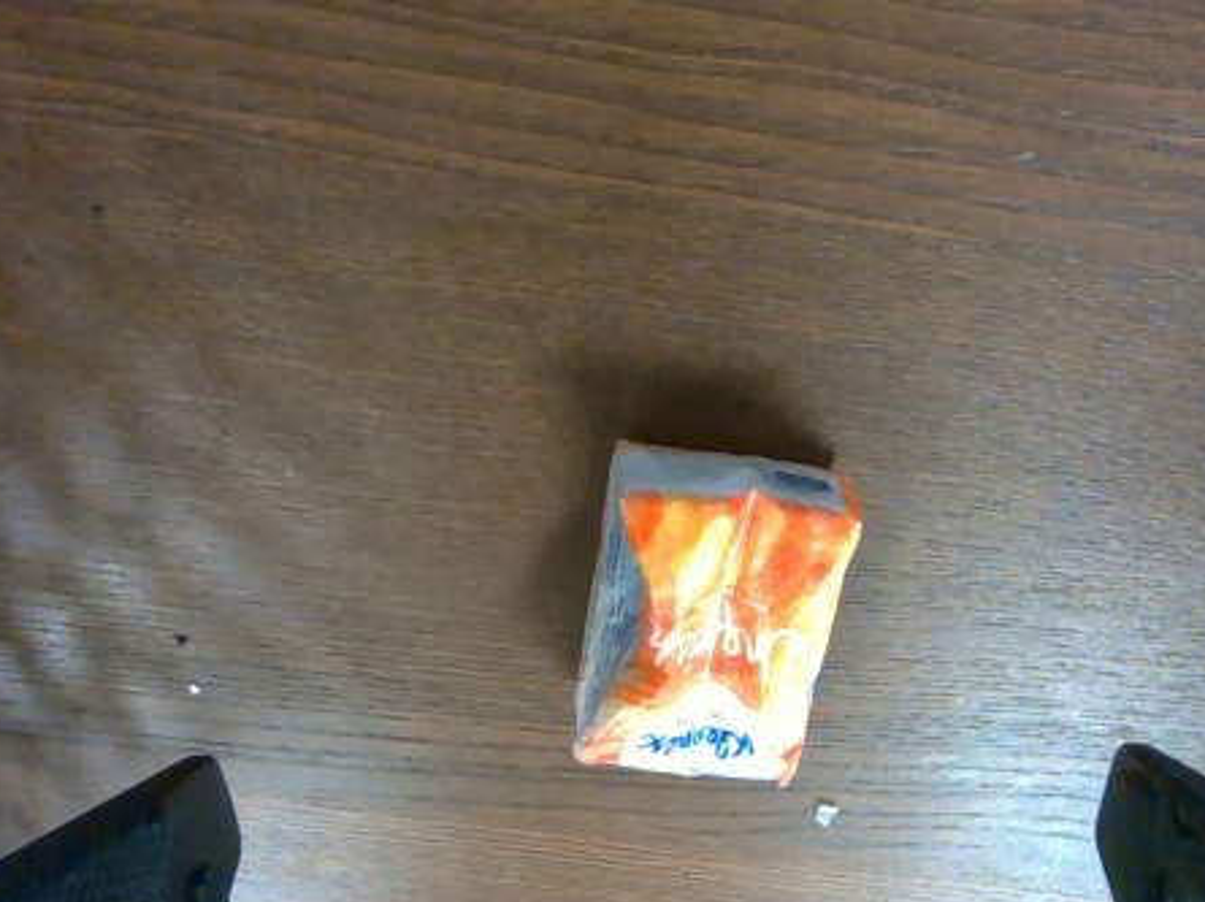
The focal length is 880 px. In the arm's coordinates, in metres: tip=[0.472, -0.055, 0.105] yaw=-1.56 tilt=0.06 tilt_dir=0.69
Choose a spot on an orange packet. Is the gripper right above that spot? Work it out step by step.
Orange packet: at (729, 540)
Spot straight below the gripper: (686, 485)
Offset right in the image ≈ 0.009 m
Offset up in the image ≈ -0.011 m
Image right, in the arm's axes = (cos(yaw), sin(yaw)) = (cos(-1.56), sin(-1.56)) = (0.011, -1.000)
Image up, in the arm's axes = (-sin(yaw), cos(yaw)) = (1.000, 0.011)
Move = offset right × image right + offset up × image up = 0.009 × (0.011, -1.000) + (-0.011) × (1.000, 0.011) = (-0.011, -0.009) m
Goal = tip + move = (0.472, -0.055) + (-0.011, -0.009) = (0.461, -0.064) m
Length of the move = √((-0.011)² + (-0.009)²) = 0.014 m
Lined up (within 0.02 m)? 0.014 < 0.02, so yes
